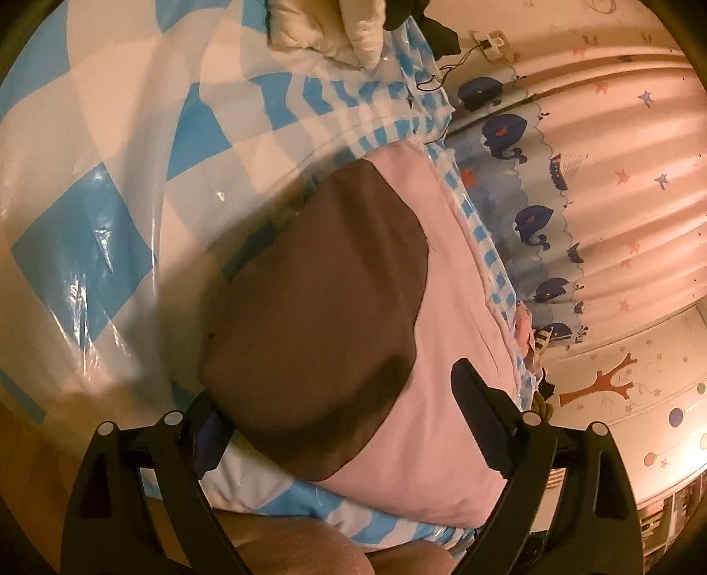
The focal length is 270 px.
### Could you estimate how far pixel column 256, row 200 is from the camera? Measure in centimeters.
15.9

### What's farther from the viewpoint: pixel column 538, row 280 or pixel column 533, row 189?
pixel column 538, row 280

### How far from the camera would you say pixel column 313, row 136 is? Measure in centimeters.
24.5

